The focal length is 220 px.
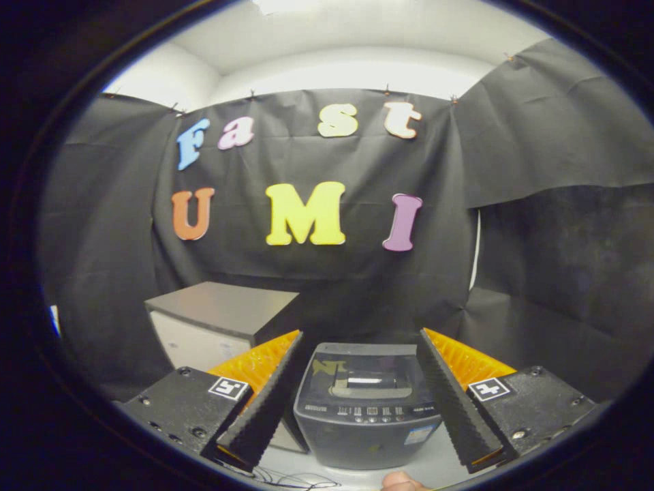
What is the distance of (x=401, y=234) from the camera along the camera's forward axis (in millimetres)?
964

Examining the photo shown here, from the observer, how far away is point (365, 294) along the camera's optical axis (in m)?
1.011

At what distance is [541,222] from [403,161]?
0.689 m

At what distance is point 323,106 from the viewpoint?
3.011 feet

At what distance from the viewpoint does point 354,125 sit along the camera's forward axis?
92.2cm

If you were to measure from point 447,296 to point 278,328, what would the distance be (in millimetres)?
792

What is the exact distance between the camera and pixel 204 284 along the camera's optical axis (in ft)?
2.271

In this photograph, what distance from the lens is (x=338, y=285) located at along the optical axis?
3.338 ft

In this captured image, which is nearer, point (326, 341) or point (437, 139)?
point (437, 139)

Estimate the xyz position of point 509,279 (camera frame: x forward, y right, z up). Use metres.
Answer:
(0.607, 0.679, -0.151)

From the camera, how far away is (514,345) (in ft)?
1.616

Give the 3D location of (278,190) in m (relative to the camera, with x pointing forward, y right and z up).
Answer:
(0.975, -0.233, 0.288)

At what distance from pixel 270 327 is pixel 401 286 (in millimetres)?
722

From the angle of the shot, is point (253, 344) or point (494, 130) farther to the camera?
point (494, 130)

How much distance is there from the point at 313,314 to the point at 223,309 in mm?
626

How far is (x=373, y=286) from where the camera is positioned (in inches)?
39.44

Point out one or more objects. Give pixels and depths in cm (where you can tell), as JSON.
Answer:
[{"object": "washer", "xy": [366, 408], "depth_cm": 37.0}, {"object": "lid", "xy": [364, 379]}, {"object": "grey box", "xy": [218, 324], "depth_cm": 40.4}, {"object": "white floor", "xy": [428, 468]}]

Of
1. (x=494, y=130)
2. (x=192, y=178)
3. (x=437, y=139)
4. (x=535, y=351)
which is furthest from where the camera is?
(x=192, y=178)
